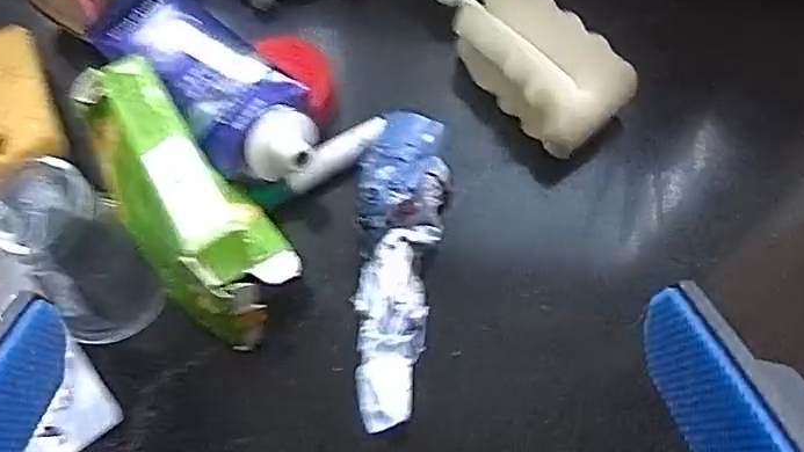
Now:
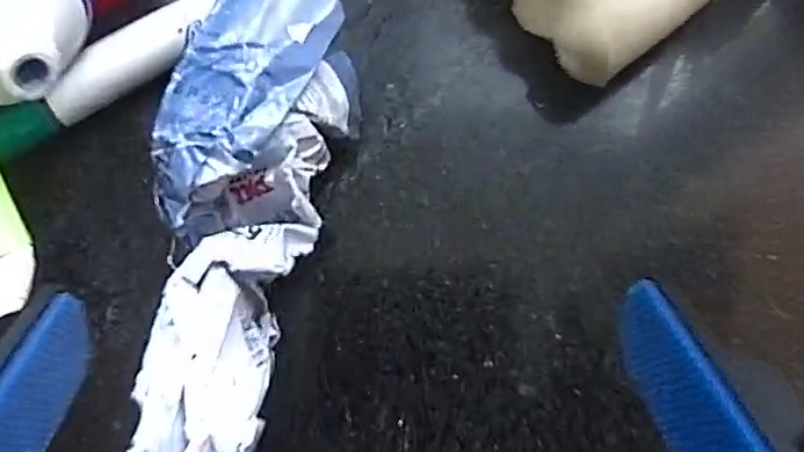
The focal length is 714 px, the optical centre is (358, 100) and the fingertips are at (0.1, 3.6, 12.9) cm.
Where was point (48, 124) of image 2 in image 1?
[286, 193]
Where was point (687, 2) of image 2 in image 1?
[604, 113]
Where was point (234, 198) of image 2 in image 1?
[403, 214]
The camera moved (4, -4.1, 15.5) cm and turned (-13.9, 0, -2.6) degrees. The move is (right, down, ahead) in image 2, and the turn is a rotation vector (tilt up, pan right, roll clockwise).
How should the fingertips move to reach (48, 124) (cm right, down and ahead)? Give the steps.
Match in image 1: (286, 193)
Lens distortion: too large to triangulate
Depth ≈ 15.2 cm
Right of the camera ≈ -7.1 cm
Down from the camera ≈ 0.6 cm
Offset = (right, down, depth) - fingertips = (-7.1, 0.6, 15.2) - (0.1, 3.6, 12.9) = (-7.2, -3.0, 2.3) cm
Between the fingers? no
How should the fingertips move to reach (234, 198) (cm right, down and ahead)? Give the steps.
Match in image 1: (403, 214)
Lens distortion: small
With the camera's turn undone = (403, 214) rotated by (13.9, 0, 2.6) degrees = (401, 42)
Disparity in x = 401 - 234 = 167 px
Pixels from centre = 401 - 358 = 43 px
Depth = (focal length * move right - pixels from centre * move ahead) / disparity = (714 * 4 - 43 * 15.5) / 167 = (2856 - 666.5) / 167 = 2189.5 / 167 = 13.1 cm
Right of the camera = (x - centre x) * depth / focal length = (234 - 358) * 13.1 / 714 = -2.3 cm
Down from the camera = (y - centre y) * depth / focal length = (198 - 100) * 13.1 / 714 = 1.8 cm
Offset = (right, down, depth) - fingertips = (-2.3, 1.8, 13.1) - (0.1, 3.6, 12.9) = (-2.4, -1.8, 0.2) cm
Between the fingers? maybe
